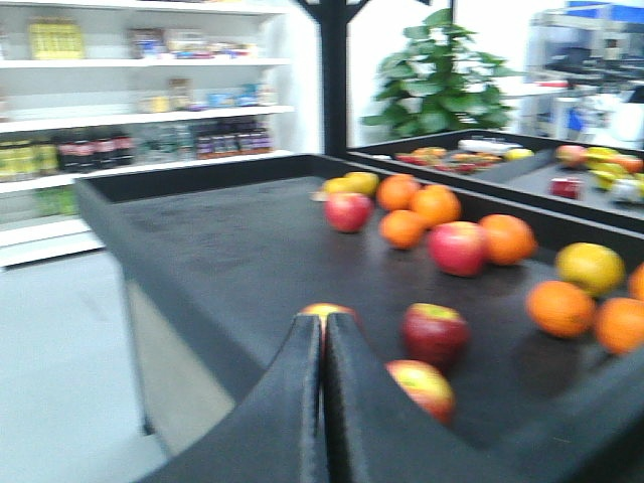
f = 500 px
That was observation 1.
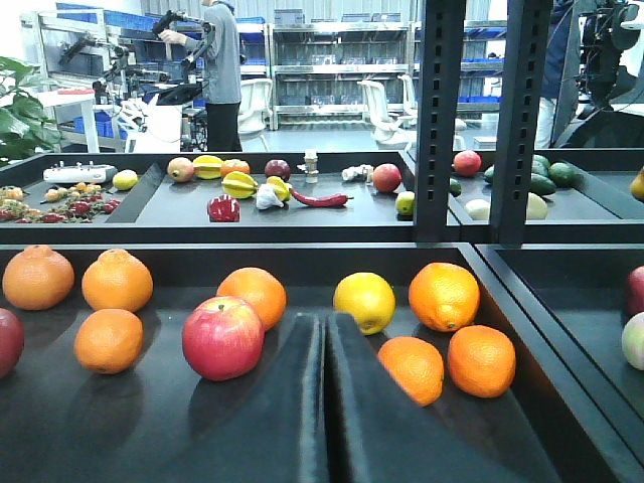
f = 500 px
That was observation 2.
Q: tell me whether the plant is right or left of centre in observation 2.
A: Left.
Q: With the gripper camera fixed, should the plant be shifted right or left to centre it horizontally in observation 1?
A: Left.
